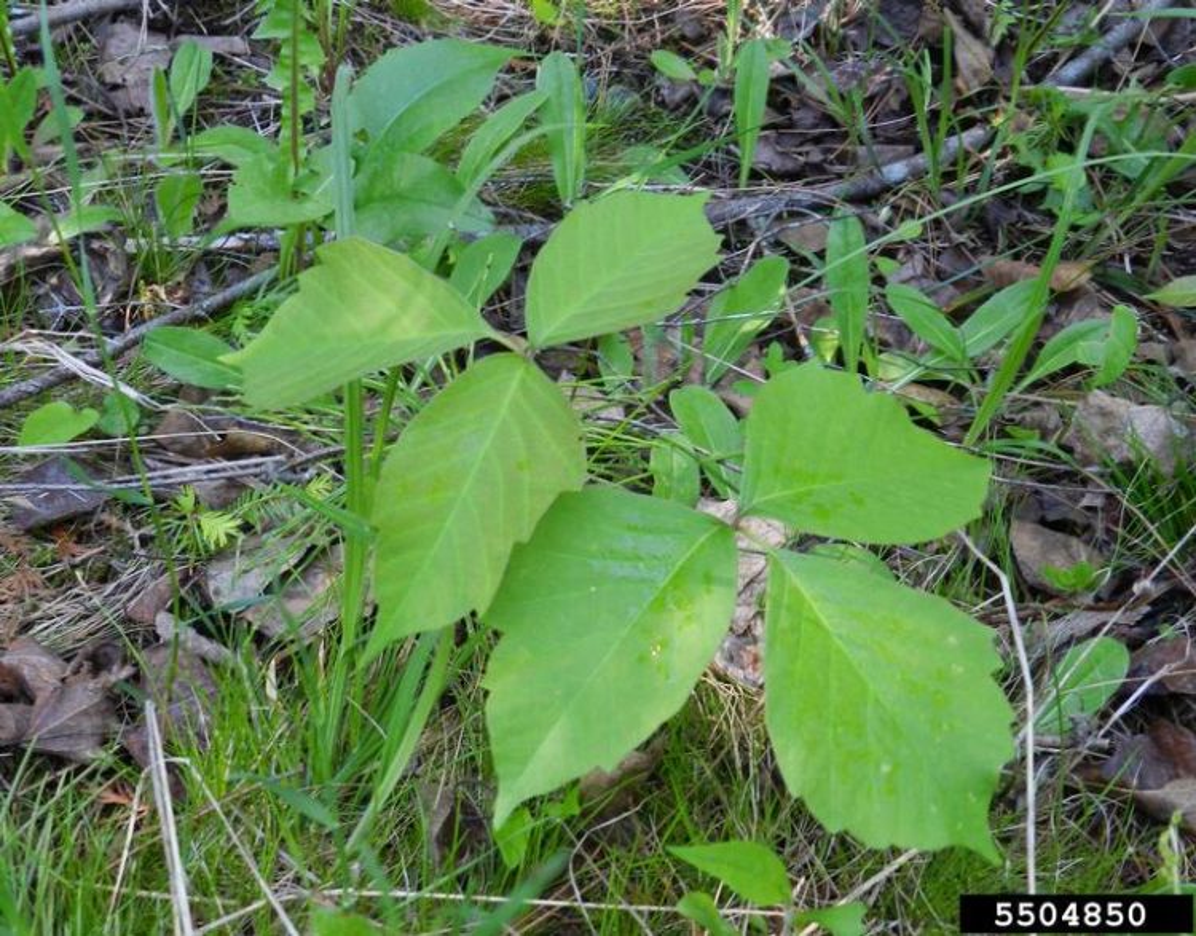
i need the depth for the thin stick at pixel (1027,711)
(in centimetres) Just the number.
58.9
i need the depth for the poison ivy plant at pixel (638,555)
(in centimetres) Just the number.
53.8
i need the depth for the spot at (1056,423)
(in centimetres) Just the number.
77.6
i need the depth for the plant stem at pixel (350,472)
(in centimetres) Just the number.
59.9
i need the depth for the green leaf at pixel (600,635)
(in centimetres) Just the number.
52.6
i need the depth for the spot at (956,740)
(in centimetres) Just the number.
51.1
